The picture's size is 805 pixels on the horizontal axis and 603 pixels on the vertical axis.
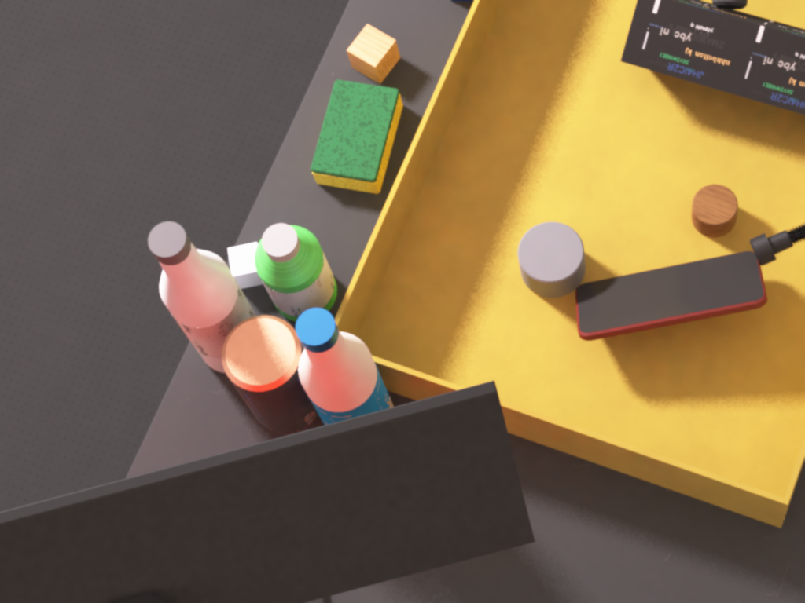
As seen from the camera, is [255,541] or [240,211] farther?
[240,211]

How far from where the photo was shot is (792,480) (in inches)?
54.83

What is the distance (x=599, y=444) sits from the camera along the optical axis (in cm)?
143.9

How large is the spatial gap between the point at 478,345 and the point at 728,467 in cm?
23.8

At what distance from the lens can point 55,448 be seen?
247.0 cm

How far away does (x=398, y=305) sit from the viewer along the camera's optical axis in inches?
61.70

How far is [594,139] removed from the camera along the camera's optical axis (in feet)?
5.255

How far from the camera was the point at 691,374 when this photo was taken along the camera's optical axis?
151.0cm

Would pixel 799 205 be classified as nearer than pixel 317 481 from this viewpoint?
No

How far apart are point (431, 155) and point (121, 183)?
1102 mm

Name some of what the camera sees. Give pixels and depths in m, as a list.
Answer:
- cylinder [714, 210]: 1.531 m
- can [269, 372]: 1.432 m

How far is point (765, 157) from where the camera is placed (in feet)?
5.164

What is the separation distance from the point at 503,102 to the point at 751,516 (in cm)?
44.2

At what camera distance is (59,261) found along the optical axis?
2.576m

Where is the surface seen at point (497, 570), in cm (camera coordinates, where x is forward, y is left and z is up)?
(147.3, -7.9, -22.4)

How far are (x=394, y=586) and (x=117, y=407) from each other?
107.9 cm

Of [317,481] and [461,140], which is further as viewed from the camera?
[461,140]

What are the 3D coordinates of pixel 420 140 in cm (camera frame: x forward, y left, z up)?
(155.0, -1.5, 14.1)
